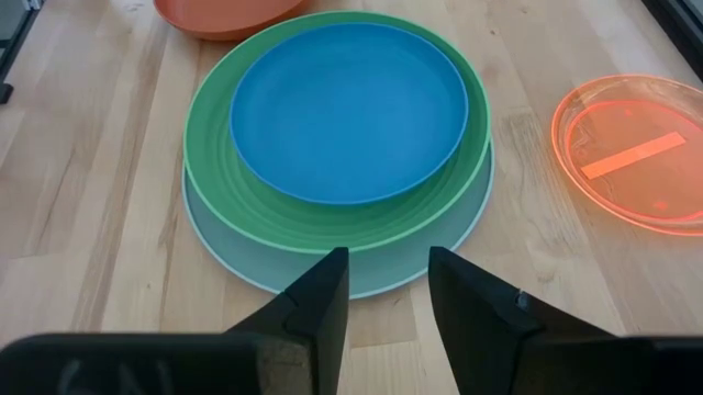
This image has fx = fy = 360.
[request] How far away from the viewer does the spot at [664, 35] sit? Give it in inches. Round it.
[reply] About 14 in from the camera.
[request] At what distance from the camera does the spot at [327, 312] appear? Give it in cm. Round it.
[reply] Around 7 cm.
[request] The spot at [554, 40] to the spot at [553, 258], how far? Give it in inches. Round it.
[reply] About 9 in apart.
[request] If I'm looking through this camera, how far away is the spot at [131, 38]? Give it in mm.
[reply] I'd estimate 419 mm.
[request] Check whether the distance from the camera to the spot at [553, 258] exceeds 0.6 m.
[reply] no
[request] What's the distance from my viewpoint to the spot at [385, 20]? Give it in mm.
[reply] Depth: 328 mm.
